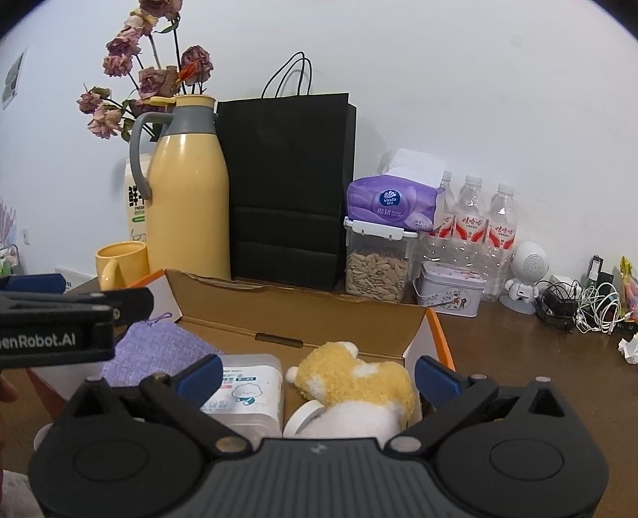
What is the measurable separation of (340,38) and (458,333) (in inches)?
22.87

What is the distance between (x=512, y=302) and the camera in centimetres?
48.7

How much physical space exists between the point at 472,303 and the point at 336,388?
32.4cm

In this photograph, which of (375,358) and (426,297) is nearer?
(375,358)

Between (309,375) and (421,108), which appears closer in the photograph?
(309,375)

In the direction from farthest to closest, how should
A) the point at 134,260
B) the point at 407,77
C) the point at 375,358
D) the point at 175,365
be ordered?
the point at 407,77 > the point at 134,260 > the point at 375,358 > the point at 175,365

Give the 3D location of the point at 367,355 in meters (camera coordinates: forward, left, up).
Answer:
(0.328, -0.054, -0.077)

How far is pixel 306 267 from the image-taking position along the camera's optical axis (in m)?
0.500

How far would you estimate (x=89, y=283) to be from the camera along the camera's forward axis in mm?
451

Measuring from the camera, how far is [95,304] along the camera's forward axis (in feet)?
0.314

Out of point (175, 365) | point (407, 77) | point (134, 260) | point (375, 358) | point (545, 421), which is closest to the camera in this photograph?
point (545, 421)

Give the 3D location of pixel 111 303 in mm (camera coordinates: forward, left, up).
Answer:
(111, 94, -7)

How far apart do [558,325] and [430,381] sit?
0.504 metres

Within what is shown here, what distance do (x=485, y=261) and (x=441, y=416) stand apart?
1.651 ft

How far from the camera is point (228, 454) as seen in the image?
5.2 centimetres

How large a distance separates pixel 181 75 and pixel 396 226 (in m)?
0.395

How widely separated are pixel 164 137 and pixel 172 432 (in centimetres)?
42.9

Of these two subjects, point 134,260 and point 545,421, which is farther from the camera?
point 134,260

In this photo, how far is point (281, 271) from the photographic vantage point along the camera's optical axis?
0.514 m

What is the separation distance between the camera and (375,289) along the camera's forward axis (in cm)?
46.4

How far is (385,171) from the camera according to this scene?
1.500 ft

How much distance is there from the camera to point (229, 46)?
0.478 m

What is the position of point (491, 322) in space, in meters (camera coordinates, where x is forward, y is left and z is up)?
(0.427, -0.282, -0.057)
